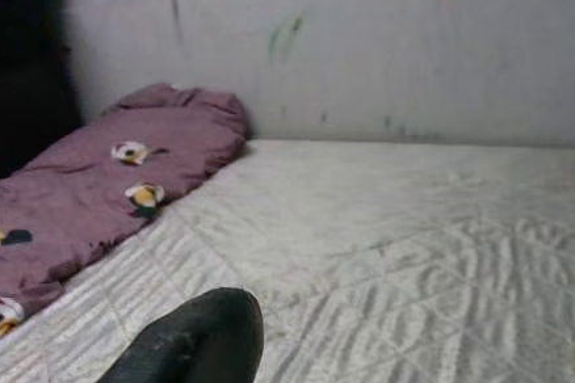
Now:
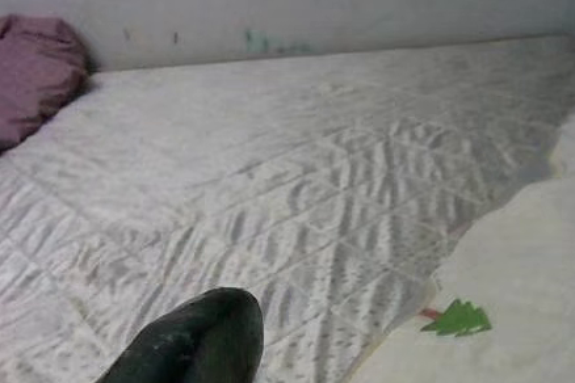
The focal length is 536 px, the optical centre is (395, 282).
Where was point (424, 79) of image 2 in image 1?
[551, 179]
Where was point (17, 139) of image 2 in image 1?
[184, 192]
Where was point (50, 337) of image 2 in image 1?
hidden
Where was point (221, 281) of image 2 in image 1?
[352, 353]
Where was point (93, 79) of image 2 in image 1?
[249, 145]
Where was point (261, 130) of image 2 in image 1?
[394, 210]
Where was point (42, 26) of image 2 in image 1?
[218, 99]
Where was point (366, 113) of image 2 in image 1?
[494, 206]
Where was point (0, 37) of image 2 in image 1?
[184, 104]
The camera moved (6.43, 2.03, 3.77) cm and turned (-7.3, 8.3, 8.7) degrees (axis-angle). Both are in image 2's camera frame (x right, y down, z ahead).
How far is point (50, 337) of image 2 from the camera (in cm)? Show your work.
Match in image 1: hidden, so can't triangulate
Depth ~ 60.3 cm
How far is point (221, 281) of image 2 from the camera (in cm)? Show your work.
Match in image 1: (352, 353)
Lens distortion: small
Corrected for the turn = (352, 353) rotated by (7.3, -8.3, -8.7) degrees = (280, 297)
Parallax in x = 280 - 221 = 59 px
Pixels from centre = 280 - 395 = -115 px
Depth = (focal length * move right - pixels from centre * move ahead) / parallax = (536 * 6.43 - (-115) * 3.77) / 59 = (3446.48 - (-433.55)) / 59 = 3880.03 / 59 = 65.8 cm
